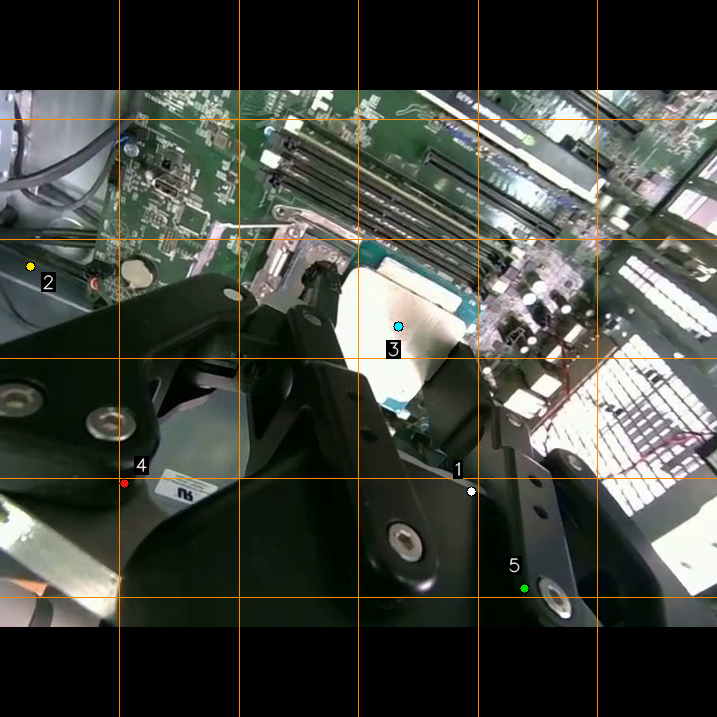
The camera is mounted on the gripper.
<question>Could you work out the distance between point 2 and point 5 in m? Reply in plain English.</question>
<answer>About 0.354 m.</answer>
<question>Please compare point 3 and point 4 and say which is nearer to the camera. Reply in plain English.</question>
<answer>Point 4.</answer>
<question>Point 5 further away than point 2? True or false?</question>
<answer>False</answer>
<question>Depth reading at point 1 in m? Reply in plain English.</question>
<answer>0.092 m or so.</answer>
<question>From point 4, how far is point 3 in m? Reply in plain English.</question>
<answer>Around 0.102 m, point to point.</answer>
